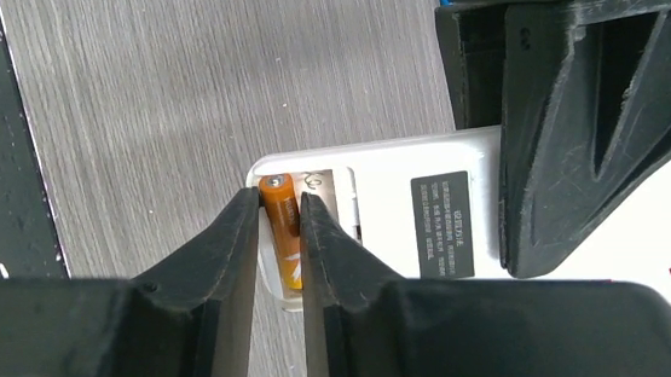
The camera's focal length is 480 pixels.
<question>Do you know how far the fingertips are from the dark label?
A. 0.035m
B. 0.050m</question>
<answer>B. 0.050m</answer>
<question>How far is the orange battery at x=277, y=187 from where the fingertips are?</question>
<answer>0.010m.</answer>
